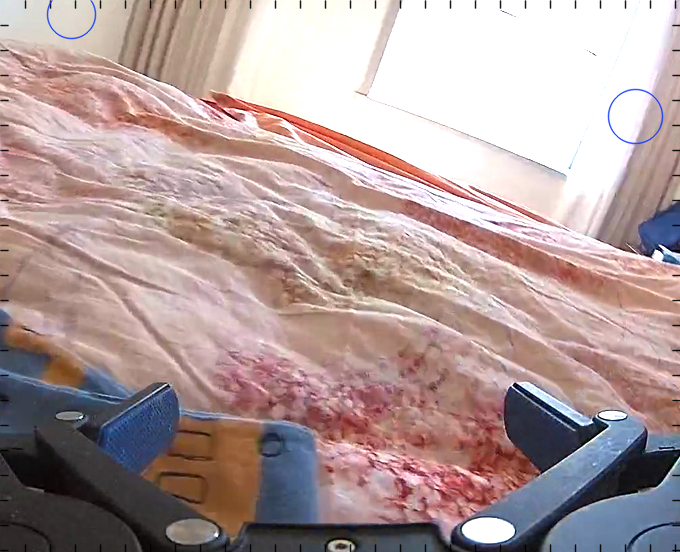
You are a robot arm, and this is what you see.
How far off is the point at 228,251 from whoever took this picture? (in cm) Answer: approx. 31.4 cm
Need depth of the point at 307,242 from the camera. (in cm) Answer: approx. 37.9 cm
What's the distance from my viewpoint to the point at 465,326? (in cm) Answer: approx. 33.2 cm
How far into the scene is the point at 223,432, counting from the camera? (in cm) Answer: approx. 16.5 cm
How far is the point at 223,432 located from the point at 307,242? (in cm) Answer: approx. 22.8 cm
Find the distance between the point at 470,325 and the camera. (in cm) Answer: approx. 33.4 cm
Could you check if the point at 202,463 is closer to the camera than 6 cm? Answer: no
